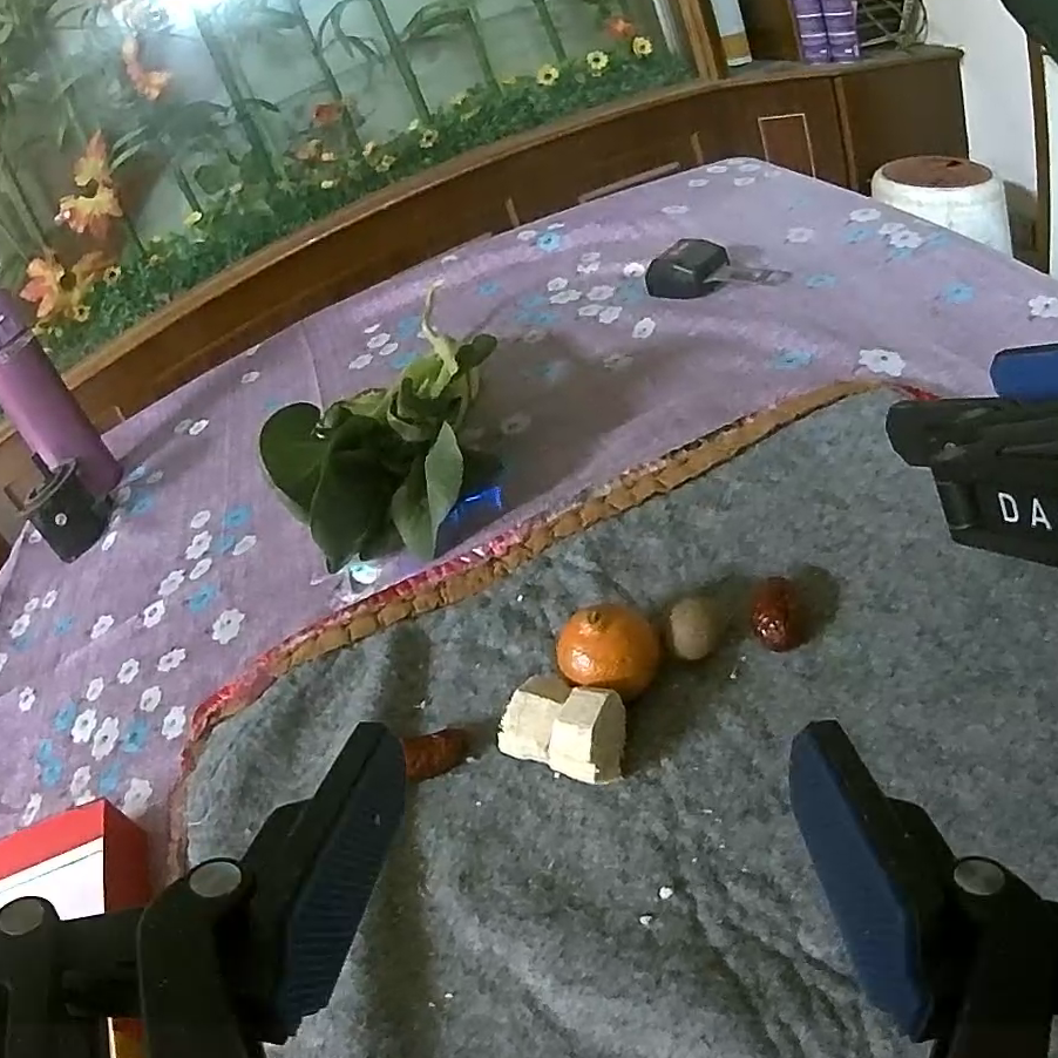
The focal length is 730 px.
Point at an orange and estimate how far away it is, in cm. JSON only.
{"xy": [609, 646], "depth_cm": 23.6}
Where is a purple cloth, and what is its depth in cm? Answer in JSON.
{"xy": [81, 684], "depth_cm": 35.9}
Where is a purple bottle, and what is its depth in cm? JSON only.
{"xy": [811, 27], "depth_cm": 119.2}
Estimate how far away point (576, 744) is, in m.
0.215
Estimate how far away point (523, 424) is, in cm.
41.1
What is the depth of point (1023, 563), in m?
0.241
